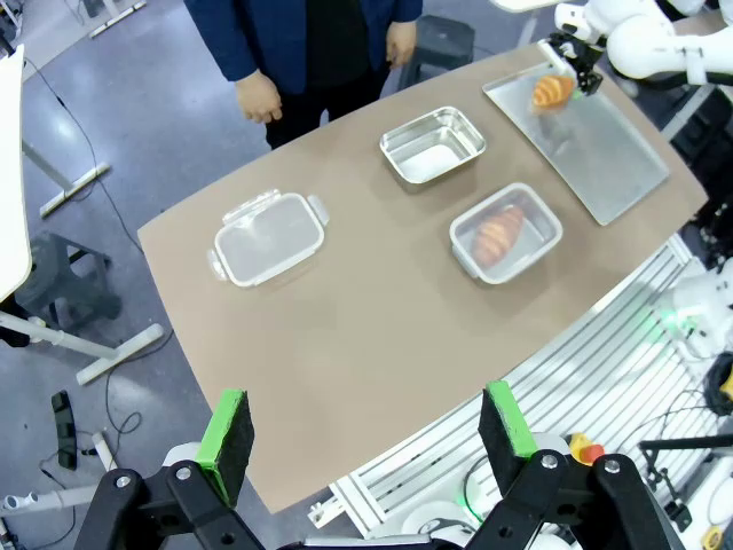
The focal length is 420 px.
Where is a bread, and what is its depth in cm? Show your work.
Location: (497, 234)
Edges: (484, 221), (510, 248)
Size in the image = √((510 - 484)² + (248 - 221)²) = 37 px
Actual size ≈ 6.7 cm
Distance = focal length · actual size / size in the image = 420 · 6.7 / 37 = 76.1 cm
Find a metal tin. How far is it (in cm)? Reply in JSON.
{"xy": [439, 142], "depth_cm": 81.3}
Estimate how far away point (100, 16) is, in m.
2.287
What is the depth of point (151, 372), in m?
1.518
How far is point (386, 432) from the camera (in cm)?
63.8
